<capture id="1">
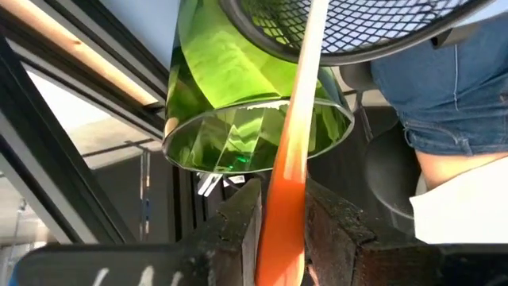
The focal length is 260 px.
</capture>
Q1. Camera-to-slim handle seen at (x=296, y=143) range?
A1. About 86mm.

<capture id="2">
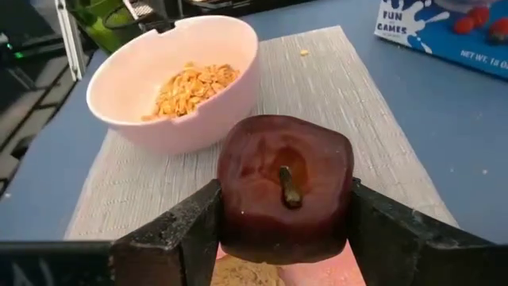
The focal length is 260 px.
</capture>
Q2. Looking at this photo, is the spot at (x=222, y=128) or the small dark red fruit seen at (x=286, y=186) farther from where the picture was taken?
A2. The spot at (x=222, y=128).

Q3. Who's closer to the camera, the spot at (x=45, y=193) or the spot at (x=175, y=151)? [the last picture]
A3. The spot at (x=175, y=151).

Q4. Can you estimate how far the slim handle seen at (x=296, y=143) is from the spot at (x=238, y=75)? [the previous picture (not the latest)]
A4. About 36mm.

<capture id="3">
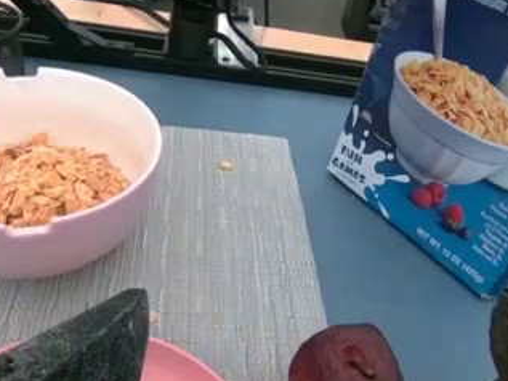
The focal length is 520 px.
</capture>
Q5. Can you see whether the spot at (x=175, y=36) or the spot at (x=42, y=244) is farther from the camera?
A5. The spot at (x=175, y=36).

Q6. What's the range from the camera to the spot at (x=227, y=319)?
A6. About 366mm.

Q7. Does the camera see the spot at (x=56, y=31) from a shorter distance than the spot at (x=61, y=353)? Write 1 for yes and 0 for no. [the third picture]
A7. 0

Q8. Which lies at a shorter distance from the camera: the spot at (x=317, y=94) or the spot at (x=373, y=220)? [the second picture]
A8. The spot at (x=373, y=220).

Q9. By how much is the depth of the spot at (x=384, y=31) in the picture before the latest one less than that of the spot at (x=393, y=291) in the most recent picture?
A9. 66mm.

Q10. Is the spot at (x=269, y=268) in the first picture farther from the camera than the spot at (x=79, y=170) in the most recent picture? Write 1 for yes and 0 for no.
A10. 0

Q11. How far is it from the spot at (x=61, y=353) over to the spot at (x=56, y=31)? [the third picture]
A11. About 596mm.

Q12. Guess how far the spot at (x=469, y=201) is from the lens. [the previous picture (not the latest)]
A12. About 207mm.

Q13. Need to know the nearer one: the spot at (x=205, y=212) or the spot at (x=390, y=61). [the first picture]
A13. The spot at (x=205, y=212).

